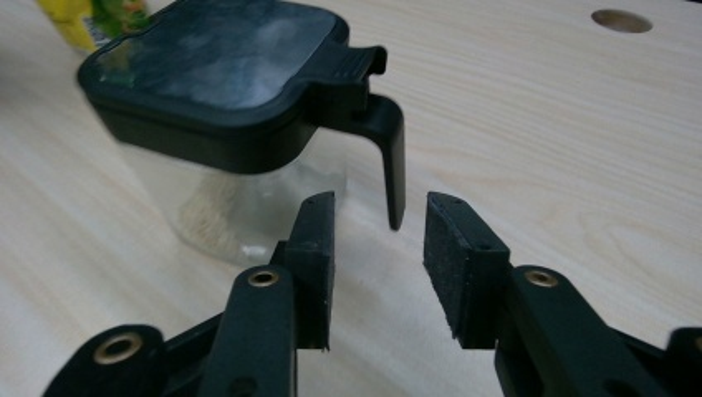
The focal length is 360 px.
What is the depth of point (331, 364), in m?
0.137
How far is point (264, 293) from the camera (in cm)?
6.4
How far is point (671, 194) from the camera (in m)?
0.191
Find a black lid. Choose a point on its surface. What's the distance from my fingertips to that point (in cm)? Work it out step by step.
Where the fingertips would meet: pixel (379, 219), depth ~ 11.2 cm
Black lid: pixel (212, 88), depth ~ 10.2 cm
Forward = object depth - fingertip depth = 10.2 - 11.2 = -1.0 cm
Right of the fingertips ~ -4.8 cm
Down from the fingertips ~ -3.8 cm
Distance = sqrt(forward**2 + right**2 + down**2) = sqrt((-1.0)**2 + (-4.8)**2 + (-3.8)**2) = 6.2 cm
